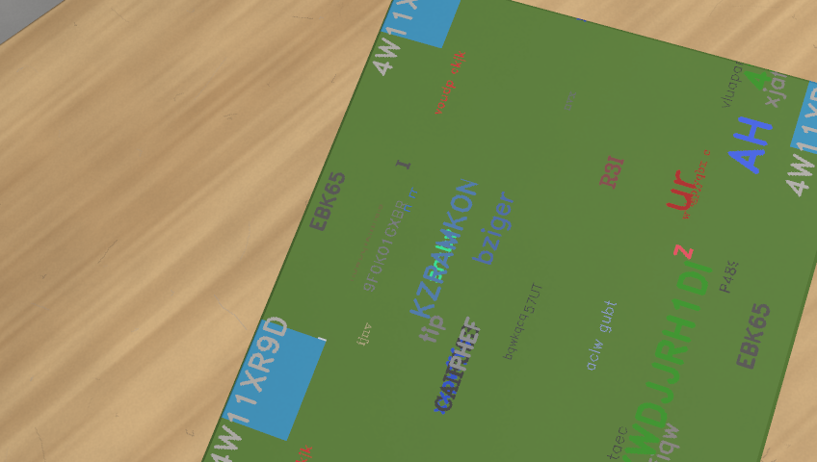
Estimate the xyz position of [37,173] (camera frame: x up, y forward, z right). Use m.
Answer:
(0.018, 0.395, -0.120)

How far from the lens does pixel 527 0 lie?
39.6cm

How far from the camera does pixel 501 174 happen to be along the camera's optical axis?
0.273 metres

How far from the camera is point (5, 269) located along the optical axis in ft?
1.265

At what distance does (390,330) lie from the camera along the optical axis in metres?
0.264

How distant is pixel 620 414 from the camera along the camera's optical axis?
0.830ft

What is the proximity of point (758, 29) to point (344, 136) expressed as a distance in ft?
0.547

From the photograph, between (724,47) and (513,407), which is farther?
(724,47)

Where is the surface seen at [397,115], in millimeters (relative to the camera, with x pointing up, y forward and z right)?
(27, 281, -3)

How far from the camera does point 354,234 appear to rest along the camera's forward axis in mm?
272

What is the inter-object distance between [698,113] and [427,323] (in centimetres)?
7.6

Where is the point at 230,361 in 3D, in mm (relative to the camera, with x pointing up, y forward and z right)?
(-39, 368, -53)

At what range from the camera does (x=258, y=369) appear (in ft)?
0.869

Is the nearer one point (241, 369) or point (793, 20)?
point (241, 369)

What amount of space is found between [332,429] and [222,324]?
4.76 inches

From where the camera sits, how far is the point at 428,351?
0.859 ft

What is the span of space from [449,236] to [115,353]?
0.147 m

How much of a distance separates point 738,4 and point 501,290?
171 millimetres

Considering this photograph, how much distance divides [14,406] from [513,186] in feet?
0.604

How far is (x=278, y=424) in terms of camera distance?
0.260 m

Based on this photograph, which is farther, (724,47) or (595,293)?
(724,47)
